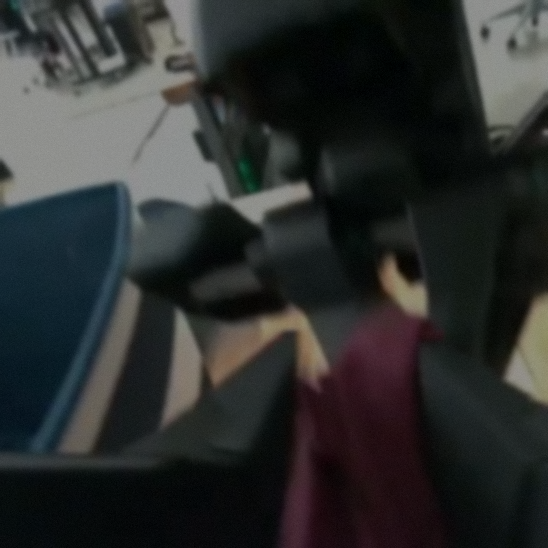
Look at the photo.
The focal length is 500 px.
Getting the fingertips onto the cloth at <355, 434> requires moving 0.003 meters left, 0.001 meters down and 0.022 meters back.
